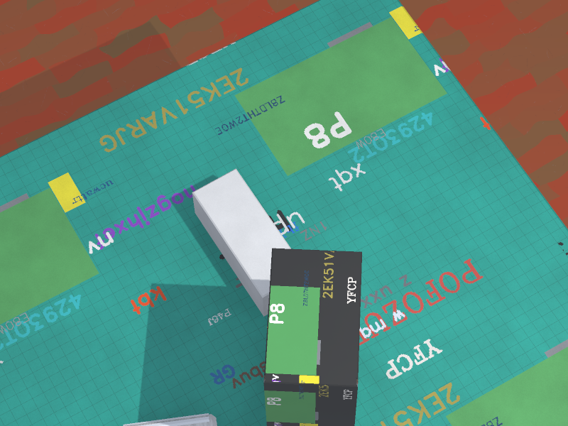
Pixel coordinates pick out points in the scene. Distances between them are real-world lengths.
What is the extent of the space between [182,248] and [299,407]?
9.17 inches

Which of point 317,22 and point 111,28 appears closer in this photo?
point 317,22

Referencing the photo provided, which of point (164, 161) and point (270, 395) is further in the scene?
point (164, 161)

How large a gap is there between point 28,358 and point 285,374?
271 mm

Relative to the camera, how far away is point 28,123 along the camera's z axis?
207.9cm

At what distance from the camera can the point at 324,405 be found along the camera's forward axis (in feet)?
3.37

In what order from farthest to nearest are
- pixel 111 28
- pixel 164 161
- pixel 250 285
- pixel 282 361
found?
pixel 111 28, pixel 164 161, pixel 250 285, pixel 282 361

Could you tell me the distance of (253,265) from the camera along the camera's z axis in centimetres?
117.4

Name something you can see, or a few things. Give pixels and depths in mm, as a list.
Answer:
- block (240, 232): 1187 mm

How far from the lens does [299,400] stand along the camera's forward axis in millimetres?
1023

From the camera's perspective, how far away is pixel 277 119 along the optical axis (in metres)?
1.27

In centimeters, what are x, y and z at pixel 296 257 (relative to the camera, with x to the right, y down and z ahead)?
(0.8, 3.0, 103.5)

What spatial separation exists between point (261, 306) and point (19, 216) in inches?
8.43

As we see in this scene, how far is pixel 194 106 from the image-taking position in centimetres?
128.2

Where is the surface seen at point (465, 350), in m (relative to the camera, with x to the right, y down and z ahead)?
(0.139, 0.105, 1.182)

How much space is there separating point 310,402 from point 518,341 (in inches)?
9.03

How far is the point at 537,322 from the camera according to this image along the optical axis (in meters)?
1.19

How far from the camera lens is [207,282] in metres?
1.21
